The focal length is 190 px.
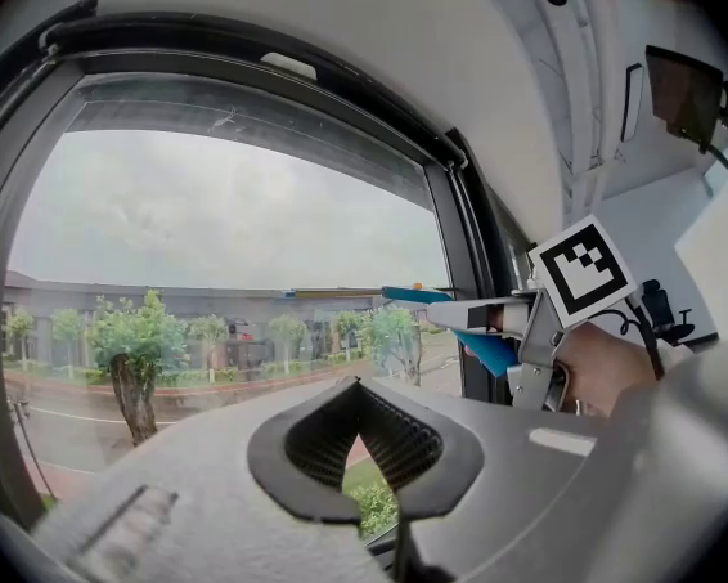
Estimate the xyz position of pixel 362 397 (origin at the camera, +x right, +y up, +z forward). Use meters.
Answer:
(-0.001, -0.057, 0.098)

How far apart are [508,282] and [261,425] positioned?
44.9 cm

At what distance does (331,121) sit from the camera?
29.1 centimetres

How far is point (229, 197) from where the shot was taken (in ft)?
0.65

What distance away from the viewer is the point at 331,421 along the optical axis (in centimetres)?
7.9

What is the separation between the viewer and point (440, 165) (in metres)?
0.38

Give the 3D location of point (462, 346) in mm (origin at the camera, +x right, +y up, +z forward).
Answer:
(210, -119, 387)

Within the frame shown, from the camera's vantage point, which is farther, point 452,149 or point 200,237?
point 452,149

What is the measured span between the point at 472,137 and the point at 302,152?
0.51m

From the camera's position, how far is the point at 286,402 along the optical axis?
0.249 feet

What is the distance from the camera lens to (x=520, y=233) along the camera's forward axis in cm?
116.0

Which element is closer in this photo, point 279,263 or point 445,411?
point 445,411

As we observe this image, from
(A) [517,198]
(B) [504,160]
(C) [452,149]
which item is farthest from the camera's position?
(A) [517,198]

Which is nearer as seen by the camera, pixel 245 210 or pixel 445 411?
pixel 445 411

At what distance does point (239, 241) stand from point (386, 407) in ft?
0.76

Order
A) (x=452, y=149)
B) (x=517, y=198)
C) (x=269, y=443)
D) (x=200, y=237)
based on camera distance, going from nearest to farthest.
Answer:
(x=269, y=443) → (x=200, y=237) → (x=452, y=149) → (x=517, y=198)

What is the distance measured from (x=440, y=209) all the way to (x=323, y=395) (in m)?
0.47

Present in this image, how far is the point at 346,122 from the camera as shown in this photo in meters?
0.31

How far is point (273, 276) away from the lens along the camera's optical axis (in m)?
0.23

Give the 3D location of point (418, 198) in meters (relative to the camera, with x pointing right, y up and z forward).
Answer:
(0.129, 0.215, 0.418)

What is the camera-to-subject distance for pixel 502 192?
28.07 inches

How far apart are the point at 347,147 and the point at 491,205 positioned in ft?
1.12

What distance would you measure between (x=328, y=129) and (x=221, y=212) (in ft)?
0.82
